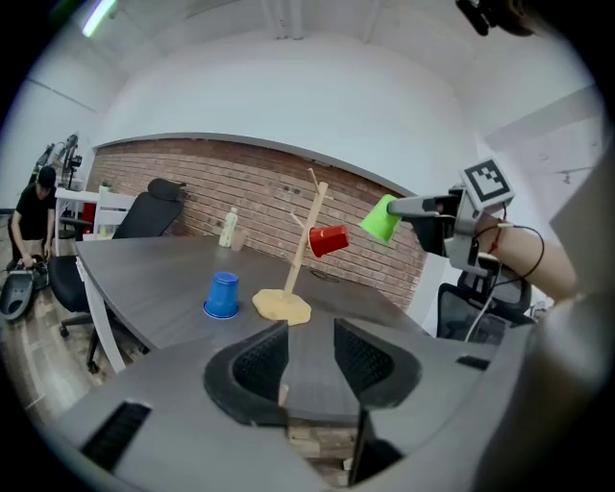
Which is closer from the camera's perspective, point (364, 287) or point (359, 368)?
point (359, 368)

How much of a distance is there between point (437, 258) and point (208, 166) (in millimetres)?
1821

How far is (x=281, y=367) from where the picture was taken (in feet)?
0.269

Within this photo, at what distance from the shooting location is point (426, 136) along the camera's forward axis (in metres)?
0.722

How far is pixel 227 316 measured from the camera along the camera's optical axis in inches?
9.93

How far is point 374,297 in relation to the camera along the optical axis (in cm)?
73.0

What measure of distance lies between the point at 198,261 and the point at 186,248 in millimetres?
147

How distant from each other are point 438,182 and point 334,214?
0.780 meters

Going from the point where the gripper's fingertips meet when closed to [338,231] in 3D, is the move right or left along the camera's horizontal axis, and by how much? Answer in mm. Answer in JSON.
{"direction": "right", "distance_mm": 53}

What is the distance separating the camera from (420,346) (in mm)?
329

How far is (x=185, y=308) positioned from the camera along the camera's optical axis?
22.3 centimetres

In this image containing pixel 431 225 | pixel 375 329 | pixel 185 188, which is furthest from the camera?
pixel 185 188

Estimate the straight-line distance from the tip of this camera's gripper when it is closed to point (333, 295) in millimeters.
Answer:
515

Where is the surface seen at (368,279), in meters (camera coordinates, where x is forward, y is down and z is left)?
(0.943, 0.227, -0.402)

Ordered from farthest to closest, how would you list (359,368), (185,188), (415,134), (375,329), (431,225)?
(185,188)
(415,134)
(375,329)
(431,225)
(359,368)

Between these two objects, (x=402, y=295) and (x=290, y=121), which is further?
(x=402, y=295)

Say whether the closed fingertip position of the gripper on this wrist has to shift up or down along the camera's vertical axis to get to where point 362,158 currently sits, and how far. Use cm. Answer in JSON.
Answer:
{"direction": "up", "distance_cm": 57.5}

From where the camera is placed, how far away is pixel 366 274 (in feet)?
3.086

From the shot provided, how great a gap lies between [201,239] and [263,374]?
2.873 ft

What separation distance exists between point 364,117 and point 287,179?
0.659 m

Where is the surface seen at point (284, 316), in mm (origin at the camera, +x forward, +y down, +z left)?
(316, 165, 59)

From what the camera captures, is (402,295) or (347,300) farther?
(402,295)

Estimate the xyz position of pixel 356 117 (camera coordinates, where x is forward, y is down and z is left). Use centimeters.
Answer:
(72.2, -82.5, -29.4)

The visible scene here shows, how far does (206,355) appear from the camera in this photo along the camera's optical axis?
156mm

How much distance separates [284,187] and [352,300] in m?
0.771

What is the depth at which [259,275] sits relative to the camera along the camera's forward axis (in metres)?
0.546

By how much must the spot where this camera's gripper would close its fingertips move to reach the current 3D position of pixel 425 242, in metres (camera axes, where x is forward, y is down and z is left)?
(0.119, -0.060, -0.207)
